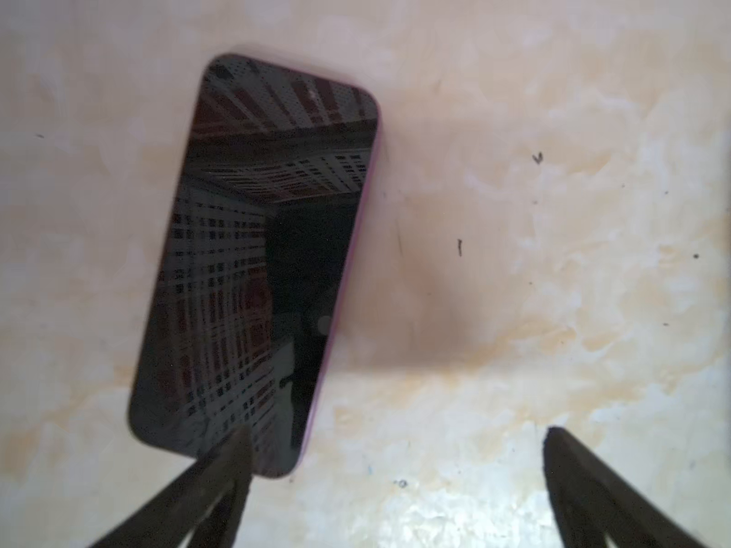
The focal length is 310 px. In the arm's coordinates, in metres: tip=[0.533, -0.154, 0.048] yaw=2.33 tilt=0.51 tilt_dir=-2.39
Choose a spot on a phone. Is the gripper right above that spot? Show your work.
Phone: pixel (286, 128)
Spot straight below the gripper: (394, 406)
Offset right in the image ~ -0.044 m
Offset up in the image ~ 0.106 m
Image right, in the arm's axes = (cos(yaw), sin(yaw)) = (cos(2.33), sin(2.33)) = (-0.688, 0.725)
Image up, in the arm's axes = (-sin(yaw), cos(yaw)) = (-0.725, -0.688)
Move = offset right * image right + offset up * image up = -0.044 * (-0.688, 0.725) + 0.106 * (-0.725, -0.688) = (-0.047, -0.105) m
New position = tip + move = (0.533, -0.154) + (-0.047, -0.105) = (0.486, -0.259) m
Distance to move = sqrt((-0.047)**2 + (-0.105)**2) = 0.115 m
Lined up (within 0.02 m)? 0.115 >= 0.02, so no
